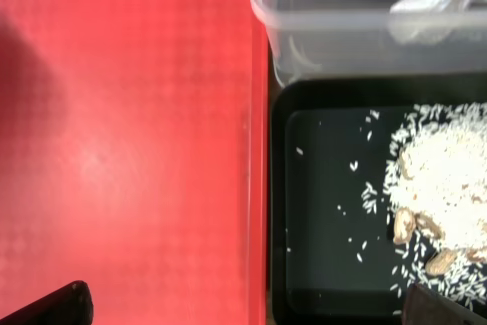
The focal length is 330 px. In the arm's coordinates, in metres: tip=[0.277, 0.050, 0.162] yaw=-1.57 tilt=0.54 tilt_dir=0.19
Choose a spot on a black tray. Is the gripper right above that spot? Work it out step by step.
Black tray: at (335, 303)
Where the gripper would land: (270, 246)
Error right in the image ≈ 0.051 m
Error up in the image ≈ -0.044 m
Image right, in the arm's axes = (cos(yaw), sin(yaw)) = (cos(-1.57), sin(-1.57)) = (0.001, -1.000)
Image up, in the arm's axes = (-sin(yaw), cos(yaw)) = (1.000, 0.001)
Move = error right · image right + error up · image up = 0.051 · (0.001, -1.000) + (-0.044) · (1.000, 0.001) = (-0.044, -0.051) m
New position = tip + move = (0.277, 0.050) + (-0.044, -0.051) = (0.233, -0.001) m
Length of the move = √((-0.044)² + (-0.051)²) = 0.067 m
Lined up (within 0.02 m)? 0.067 ≥ 0.02, so no
